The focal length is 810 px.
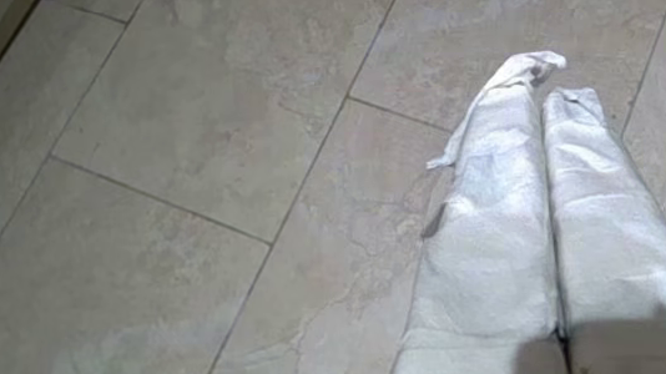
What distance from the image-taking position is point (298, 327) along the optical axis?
96.8cm

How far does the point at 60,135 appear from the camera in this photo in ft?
3.80

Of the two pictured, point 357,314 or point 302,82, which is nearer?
point 357,314

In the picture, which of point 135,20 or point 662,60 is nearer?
point 662,60

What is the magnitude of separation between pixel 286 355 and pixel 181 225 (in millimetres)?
222

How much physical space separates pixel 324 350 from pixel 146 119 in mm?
407

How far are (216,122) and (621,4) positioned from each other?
55.0 cm

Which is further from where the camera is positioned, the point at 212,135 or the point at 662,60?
the point at 212,135

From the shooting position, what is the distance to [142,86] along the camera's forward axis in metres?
1.14

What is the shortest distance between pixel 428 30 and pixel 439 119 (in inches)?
5.18

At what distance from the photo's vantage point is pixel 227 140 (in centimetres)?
107.8

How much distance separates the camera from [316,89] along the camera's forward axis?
1.07 m

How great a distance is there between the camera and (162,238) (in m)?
1.06

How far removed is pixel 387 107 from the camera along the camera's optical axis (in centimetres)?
102.9

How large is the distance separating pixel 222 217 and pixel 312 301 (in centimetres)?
16.4

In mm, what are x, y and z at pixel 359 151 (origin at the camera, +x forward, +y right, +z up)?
(1019, 35, 45)

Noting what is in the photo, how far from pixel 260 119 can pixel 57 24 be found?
36.2cm

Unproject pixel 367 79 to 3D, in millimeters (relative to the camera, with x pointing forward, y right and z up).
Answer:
(1051, 45, 141)

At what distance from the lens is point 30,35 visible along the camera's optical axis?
122.8cm

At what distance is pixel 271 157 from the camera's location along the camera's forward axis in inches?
41.39

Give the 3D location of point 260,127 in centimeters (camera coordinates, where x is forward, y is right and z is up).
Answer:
(107.0, -9.2, 7.8)
